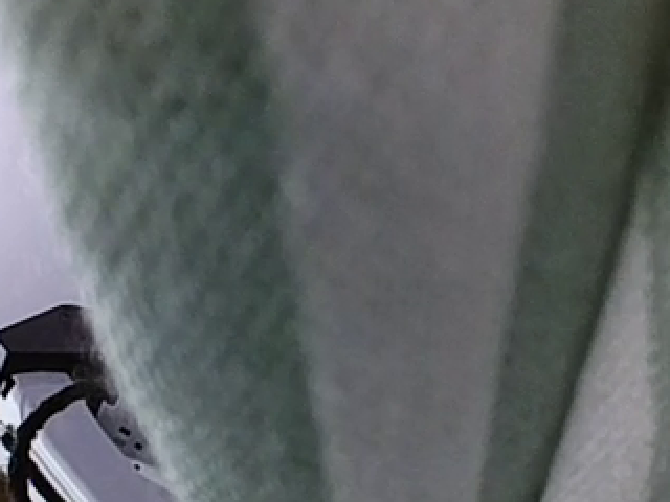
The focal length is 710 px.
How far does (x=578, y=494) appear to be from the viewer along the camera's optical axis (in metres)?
0.060

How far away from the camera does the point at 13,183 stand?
2.075ft

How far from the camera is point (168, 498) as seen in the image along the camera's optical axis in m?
0.387

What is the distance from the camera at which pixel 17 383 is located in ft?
1.314

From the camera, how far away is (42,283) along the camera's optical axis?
2.181 ft

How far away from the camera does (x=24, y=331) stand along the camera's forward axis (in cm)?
43.4

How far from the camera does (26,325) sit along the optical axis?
442mm

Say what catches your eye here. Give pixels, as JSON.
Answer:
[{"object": "striped fabric", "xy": [572, 229]}]

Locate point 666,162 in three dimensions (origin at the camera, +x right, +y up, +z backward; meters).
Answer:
(0.025, 0.007, -0.049)

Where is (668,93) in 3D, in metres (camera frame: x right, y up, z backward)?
(0.024, 0.012, -0.048)

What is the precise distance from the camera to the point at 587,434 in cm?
5.7
